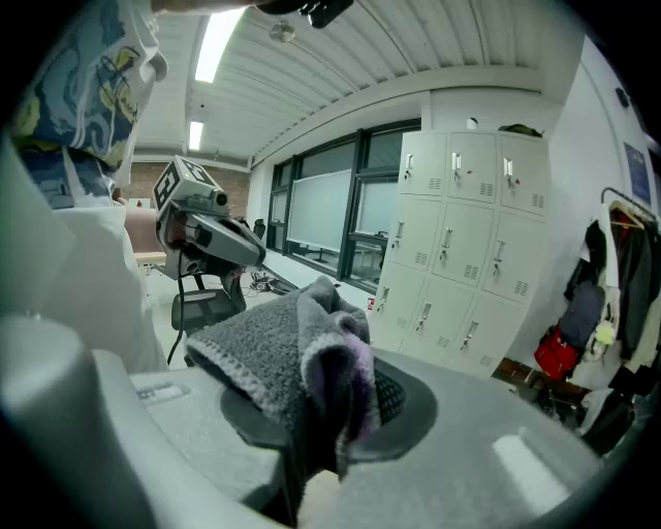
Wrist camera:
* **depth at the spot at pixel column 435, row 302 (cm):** 78.2
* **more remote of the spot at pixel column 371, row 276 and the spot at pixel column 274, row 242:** spot at pixel column 274, row 242
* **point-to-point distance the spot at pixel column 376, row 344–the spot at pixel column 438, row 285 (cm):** 62.8
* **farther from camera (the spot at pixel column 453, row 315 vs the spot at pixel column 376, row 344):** spot at pixel column 376, row 344
